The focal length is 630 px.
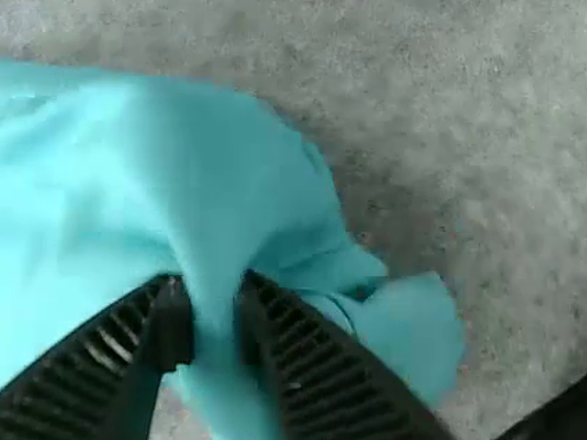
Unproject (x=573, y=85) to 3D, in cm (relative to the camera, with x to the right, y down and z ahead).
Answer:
(10.5, -5.1, 25.0)

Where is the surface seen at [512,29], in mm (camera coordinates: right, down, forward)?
(82, -72, 247)

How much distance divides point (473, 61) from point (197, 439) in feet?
0.601

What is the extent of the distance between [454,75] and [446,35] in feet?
0.051

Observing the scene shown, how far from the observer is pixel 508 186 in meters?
0.253

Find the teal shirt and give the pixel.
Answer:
(68, 201)

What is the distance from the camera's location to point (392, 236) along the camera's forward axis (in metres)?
0.253

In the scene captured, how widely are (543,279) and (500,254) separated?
1.9 cm

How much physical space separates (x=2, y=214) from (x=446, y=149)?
16.6cm

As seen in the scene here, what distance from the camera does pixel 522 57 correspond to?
24.8 centimetres

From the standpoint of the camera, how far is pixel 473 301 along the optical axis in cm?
25.7

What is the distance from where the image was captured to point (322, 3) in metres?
0.242

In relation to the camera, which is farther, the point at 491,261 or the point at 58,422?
the point at 491,261

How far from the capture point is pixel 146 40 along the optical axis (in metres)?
0.240

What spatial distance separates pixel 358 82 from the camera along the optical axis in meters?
0.246

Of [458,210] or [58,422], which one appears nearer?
[58,422]

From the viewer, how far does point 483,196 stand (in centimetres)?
25.3

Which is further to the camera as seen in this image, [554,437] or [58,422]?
[554,437]
